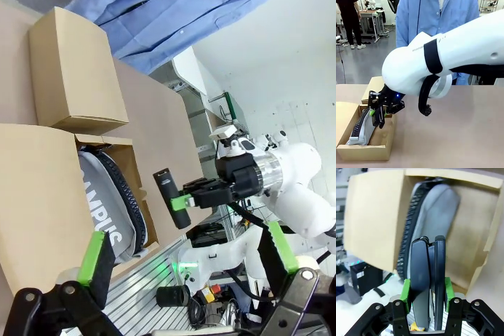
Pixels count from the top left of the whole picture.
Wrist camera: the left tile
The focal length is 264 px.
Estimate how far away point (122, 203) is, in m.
0.435
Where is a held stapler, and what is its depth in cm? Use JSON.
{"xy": [167, 185], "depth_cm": 47.2}
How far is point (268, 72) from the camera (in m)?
3.387
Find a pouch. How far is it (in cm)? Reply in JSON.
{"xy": [97, 198], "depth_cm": 43.3}
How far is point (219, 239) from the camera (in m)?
2.335
